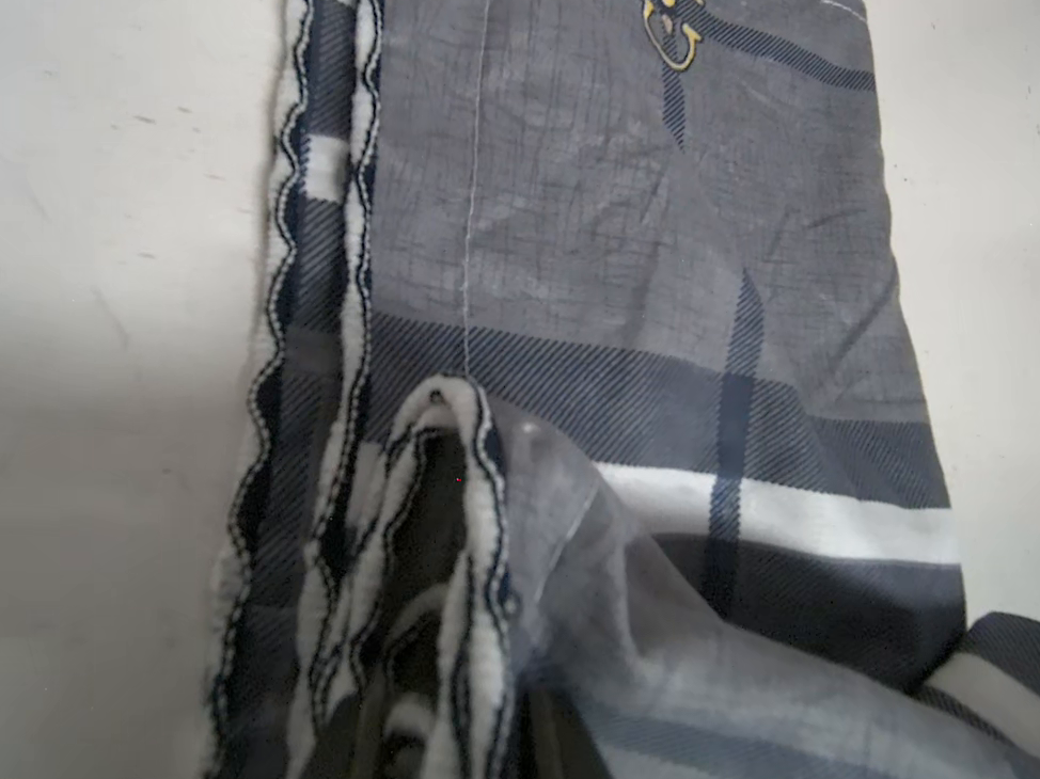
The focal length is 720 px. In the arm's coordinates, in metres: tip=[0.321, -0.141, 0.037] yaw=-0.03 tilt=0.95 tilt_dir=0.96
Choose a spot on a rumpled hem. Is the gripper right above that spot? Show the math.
Rumpled hem: pixel (476, 572)
Where the gripper would land: (364, 687)
Error right in the picture ≈ -0.012 m, ignoring height (the point only appears right of the landing spot because of the viewpoint)
Error up in the picture ≈ 0.019 m
Picture right, in the arm's axes = (cos(yaw), sin(yaw)) = (cos(-0.03), sin(-0.03)) = (1.000, -0.030)
Picture up, in the arm's axes = (-sin(yaw), cos(yaw)) = (0.030, 1.000)
Move = error right × picture right + error up × picture up = -0.012 × (1.000, -0.030) + 0.019 × (0.030, 1.000) = (-0.011, 0.019) m
New position = tip + move = (0.321, -0.141) + (-0.011, 0.019) = (0.310, -0.122) m
Distance to move = √((-0.011)² + 0.019²) = 0.022 m
Lined up (within 0.02 m)? 0.022 ≥ 0.02, so no
